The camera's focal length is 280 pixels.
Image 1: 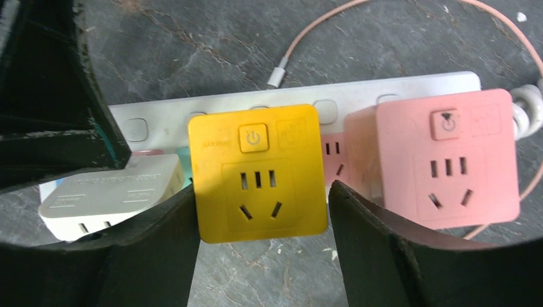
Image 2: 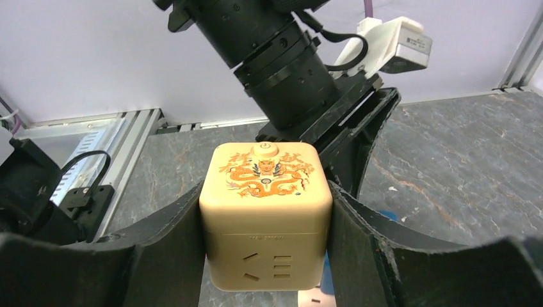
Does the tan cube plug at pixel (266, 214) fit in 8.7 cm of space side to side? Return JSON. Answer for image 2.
{"value": true}
